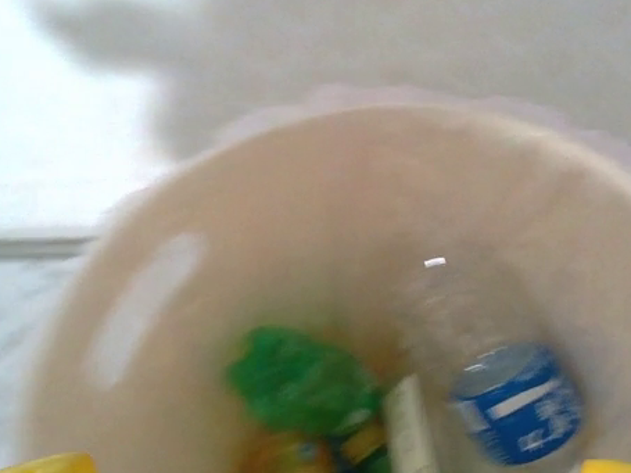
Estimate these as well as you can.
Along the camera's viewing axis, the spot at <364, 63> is forty-five centimetres out.
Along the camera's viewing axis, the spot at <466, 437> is thirty-three centimetres out.
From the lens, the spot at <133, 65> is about forty-eight centimetres away.
